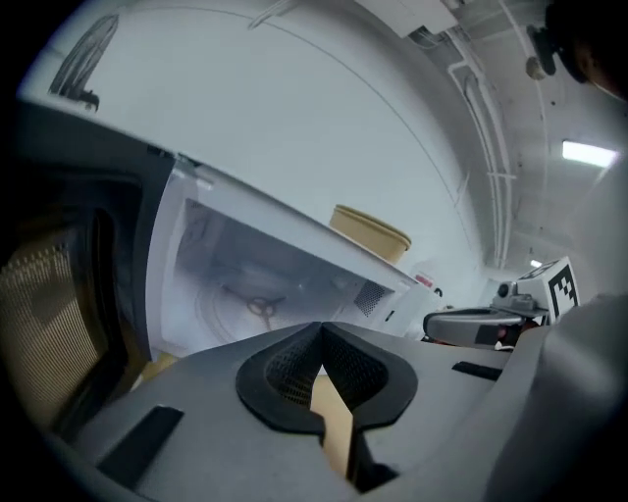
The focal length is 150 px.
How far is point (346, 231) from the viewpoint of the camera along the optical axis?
26.9 cm

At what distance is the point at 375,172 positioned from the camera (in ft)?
3.047

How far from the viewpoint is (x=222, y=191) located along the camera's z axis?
0.321 feet

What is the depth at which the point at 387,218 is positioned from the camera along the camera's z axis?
1.038m

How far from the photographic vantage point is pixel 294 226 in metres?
0.127

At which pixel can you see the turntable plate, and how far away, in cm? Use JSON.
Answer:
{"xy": [245, 306], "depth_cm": 26.7}

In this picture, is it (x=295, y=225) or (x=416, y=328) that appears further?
(x=416, y=328)

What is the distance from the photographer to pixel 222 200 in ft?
0.329

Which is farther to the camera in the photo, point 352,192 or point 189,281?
point 352,192

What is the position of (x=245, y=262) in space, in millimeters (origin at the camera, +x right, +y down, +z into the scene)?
(-192, 34, 378)

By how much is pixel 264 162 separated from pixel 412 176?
3.767 ft

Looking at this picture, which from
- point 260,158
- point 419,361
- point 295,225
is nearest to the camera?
point 419,361

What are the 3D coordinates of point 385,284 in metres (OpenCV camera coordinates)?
(0.097, 0.050, 0.196)

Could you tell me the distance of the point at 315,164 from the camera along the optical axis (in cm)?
79.3

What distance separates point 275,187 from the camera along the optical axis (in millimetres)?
756

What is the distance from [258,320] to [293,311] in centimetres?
10.3

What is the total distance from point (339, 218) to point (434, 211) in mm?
1486

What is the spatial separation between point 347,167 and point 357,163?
84 mm
